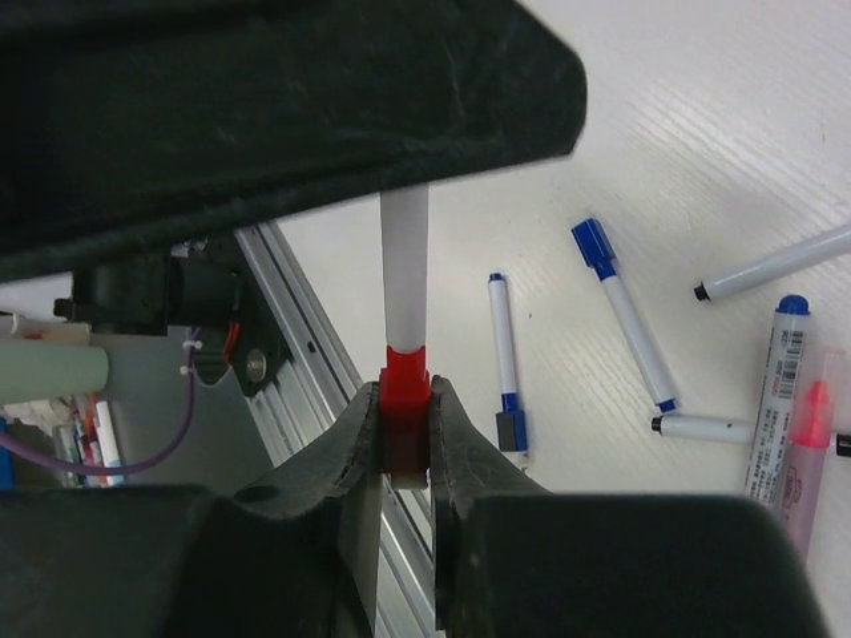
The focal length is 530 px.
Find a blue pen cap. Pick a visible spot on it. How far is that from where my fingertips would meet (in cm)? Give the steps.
Where the fingertips would meet: pixel (409, 390), depth ≈ 14.9 cm
Blue pen cap: pixel (599, 253), depth ≈ 26.6 cm
Forward = object depth - fingertip depth = 26.6 - 14.9 = 11.7 cm
Right of the fingertips ≈ 9.2 cm
Down from the fingertips ≈ -5.5 cm
Total distance = √(forward² + right² + down²) = √(11.7² + 9.2² + (-5.5)²) = 15.9 cm
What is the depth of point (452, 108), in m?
0.066
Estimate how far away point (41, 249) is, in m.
0.057
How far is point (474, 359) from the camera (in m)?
0.326
